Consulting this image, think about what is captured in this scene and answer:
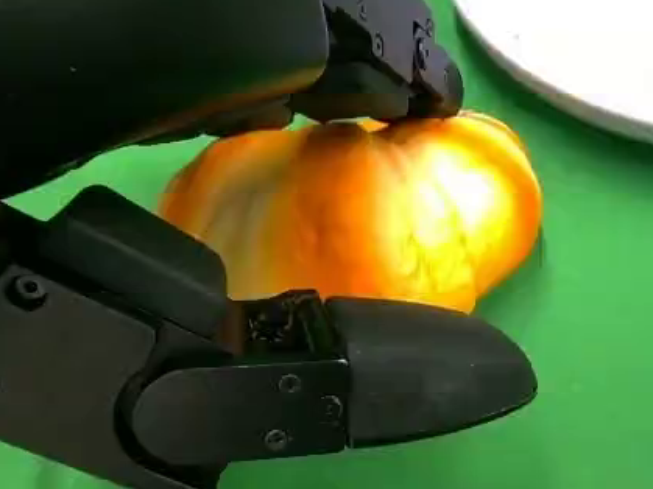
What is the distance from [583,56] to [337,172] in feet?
0.40

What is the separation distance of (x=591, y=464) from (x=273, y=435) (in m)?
0.10

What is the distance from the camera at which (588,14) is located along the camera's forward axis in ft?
0.72

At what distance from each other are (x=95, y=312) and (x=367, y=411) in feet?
0.13

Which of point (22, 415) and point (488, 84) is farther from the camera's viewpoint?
point (488, 84)

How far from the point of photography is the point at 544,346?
0.536 ft

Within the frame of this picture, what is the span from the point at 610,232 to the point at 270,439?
133 millimetres

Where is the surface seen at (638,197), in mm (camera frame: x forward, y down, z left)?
(182, -14, -94)

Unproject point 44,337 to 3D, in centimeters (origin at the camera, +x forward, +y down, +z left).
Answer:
(7.7, 1.2, 3.5)

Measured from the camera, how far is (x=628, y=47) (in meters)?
0.21

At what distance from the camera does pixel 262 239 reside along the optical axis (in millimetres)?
146

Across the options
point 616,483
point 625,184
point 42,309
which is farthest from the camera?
point 625,184

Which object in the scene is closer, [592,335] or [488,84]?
[592,335]

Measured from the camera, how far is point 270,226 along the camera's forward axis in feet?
0.48

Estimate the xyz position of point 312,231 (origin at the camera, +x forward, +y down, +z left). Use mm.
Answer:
(140, -3, 3)

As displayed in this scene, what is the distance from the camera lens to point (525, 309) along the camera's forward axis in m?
0.17

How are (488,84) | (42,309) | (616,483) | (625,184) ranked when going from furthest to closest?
1. (488,84)
2. (625,184)
3. (616,483)
4. (42,309)

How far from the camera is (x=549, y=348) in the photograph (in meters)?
0.16

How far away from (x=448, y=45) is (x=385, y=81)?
117 millimetres

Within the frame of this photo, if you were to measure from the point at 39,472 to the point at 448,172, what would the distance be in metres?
0.14

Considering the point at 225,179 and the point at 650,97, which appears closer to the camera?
the point at 225,179

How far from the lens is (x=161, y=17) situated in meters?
0.07

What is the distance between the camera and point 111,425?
8.2 cm
